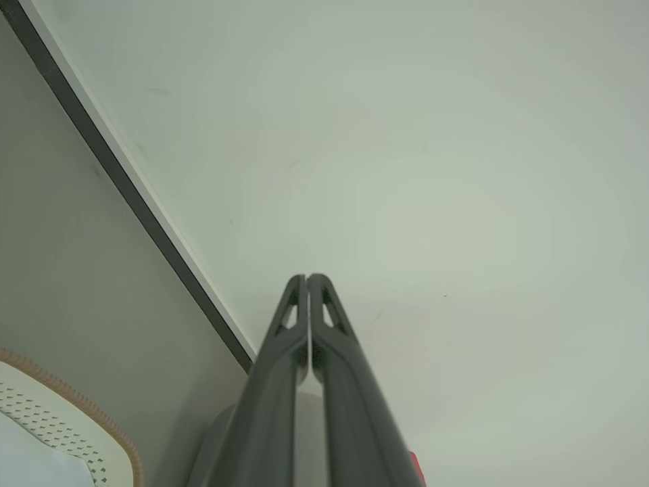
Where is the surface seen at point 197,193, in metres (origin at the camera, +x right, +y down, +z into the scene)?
(-0.266, -0.105, 0.680)

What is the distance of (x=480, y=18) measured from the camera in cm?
52.3

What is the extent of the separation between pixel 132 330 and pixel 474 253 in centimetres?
72.0

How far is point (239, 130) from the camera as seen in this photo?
615 millimetres

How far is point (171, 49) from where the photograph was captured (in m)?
0.551

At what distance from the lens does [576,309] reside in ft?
2.579

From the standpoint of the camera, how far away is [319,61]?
21.89 inches

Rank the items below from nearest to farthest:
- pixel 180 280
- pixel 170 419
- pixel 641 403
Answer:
pixel 170 419 → pixel 180 280 → pixel 641 403

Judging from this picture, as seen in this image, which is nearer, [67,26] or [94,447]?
[94,447]

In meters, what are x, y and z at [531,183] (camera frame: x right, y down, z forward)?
(0.388, -0.112, 0.649)

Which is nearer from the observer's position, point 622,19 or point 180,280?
point 622,19

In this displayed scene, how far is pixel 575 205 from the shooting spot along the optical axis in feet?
2.183

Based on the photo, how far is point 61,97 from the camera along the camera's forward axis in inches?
22.97

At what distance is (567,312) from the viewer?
791 mm

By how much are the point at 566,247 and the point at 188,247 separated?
81.9 cm

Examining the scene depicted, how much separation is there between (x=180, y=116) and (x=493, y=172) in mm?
591

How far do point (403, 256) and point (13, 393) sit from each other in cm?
67.2

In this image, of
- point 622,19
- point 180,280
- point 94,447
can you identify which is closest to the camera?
point 94,447

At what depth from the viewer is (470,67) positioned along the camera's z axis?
21.91 inches

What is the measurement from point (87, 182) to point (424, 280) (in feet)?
2.398

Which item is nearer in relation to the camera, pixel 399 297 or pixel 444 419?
pixel 399 297

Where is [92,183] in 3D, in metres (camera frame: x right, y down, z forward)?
(-0.456, -0.119, 0.615)

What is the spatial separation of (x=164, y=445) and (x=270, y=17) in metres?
0.792
